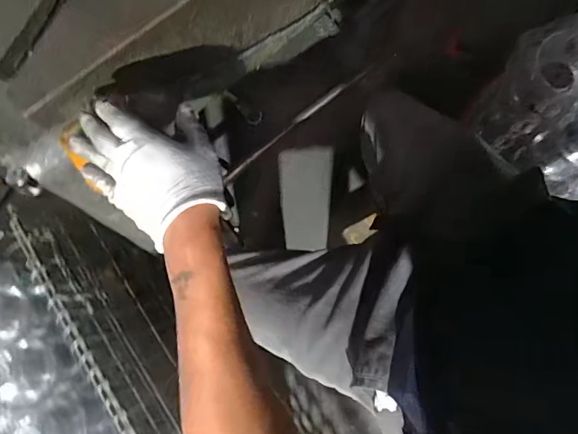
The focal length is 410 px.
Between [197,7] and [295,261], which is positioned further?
[295,261]

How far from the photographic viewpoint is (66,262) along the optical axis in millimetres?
736

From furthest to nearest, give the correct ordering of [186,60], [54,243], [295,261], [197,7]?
1. [54,243]
2. [295,261]
3. [186,60]
4. [197,7]

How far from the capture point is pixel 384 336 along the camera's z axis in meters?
0.486

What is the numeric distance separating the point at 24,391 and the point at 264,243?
0.622m

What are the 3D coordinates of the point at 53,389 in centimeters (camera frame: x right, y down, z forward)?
(-38.1, 27.9, 70.2)

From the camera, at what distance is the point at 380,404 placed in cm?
49.1

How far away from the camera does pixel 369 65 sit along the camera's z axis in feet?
3.287

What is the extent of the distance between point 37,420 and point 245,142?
2.704ft

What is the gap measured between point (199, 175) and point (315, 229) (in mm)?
826

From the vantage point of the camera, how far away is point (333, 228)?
1146 mm

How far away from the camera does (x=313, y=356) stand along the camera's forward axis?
54.0 cm

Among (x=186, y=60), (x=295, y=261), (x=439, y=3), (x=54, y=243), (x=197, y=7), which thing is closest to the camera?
(x=197, y=7)

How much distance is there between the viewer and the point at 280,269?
61.0cm

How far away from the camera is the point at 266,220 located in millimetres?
1136

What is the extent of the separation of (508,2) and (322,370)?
3.851 feet

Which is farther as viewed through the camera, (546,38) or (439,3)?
(439,3)

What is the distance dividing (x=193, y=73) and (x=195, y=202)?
0.802 feet

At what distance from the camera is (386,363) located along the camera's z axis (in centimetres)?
47.0

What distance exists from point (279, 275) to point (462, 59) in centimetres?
71.6

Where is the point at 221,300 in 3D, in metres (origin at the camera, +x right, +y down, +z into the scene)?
(-0.050, 0.061, 0.312)

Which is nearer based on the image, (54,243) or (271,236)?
(54,243)

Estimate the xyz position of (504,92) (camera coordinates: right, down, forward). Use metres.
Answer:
(0.375, -0.217, 0.691)
